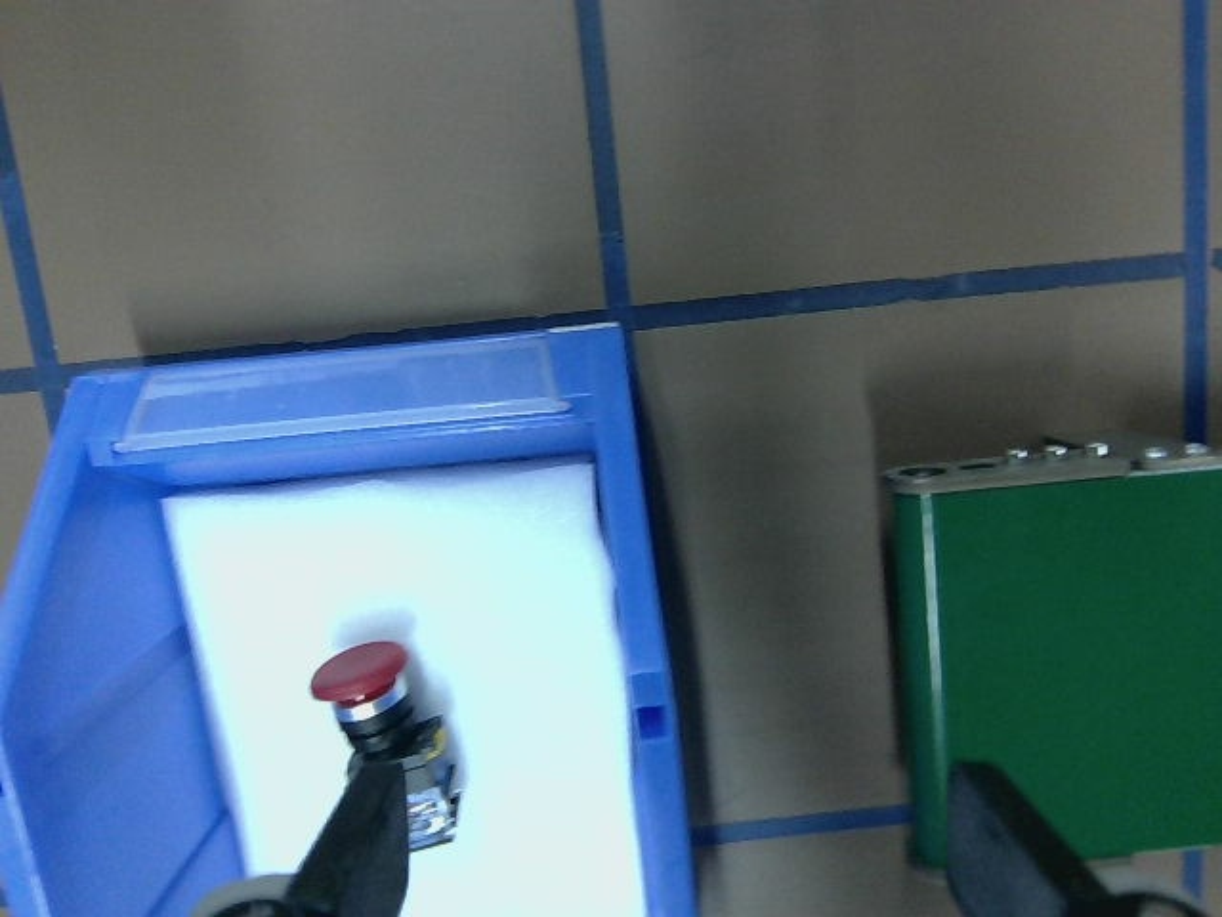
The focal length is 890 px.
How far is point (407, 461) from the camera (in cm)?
33.5
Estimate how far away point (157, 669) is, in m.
0.332
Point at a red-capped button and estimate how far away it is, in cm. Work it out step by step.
Location: (363, 673)
Edges: (314, 697), (406, 650)
Size in the image = sqrt((406 - 314)^2 + (697 - 650)^2) = 103 px
Real size: about 3.6 cm
Distance = focal length * real size / size in the image = 890 * 3.6 / 103 = 31.1 cm
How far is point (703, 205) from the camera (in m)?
0.358
